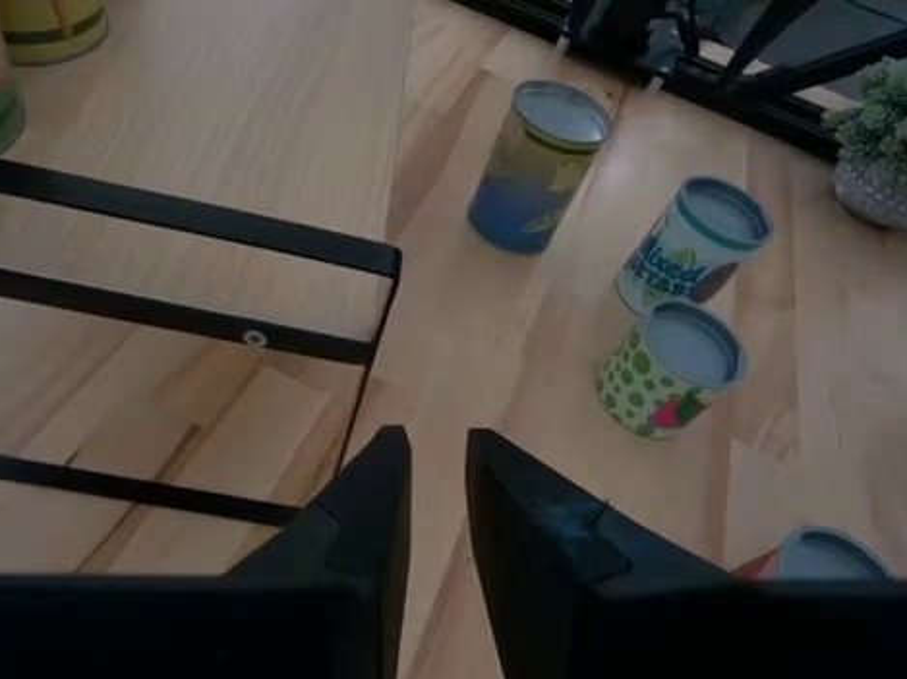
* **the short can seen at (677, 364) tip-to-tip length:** 3.3 inches
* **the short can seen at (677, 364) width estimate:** 2.3 inches
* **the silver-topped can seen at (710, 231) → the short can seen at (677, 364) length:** 3.7 inches
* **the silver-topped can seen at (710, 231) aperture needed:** 2.4 inches
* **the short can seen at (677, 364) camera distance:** 13.9 inches
